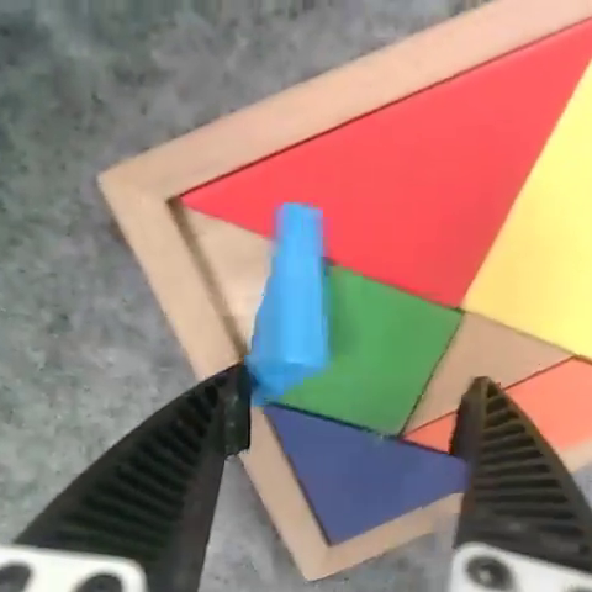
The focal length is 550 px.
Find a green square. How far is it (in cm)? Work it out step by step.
Pixel: (382, 339)
Edges: (344, 420), (396, 289)
Size in the image = sqrt((396 - 344)^2 + (420 - 289)^2) = 141 px
Real size ≈ 3.6 cm
Distance = focal length * real size / size in the image = 550 * 3.6 / 141 = 14.0 cm
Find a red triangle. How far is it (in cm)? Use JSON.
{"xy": [407, 173], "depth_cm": 12.3}
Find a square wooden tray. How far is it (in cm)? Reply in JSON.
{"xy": [154, 210], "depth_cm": 11.7}
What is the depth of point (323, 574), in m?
0.16
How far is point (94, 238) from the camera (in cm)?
12.4
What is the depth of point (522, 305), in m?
0.14
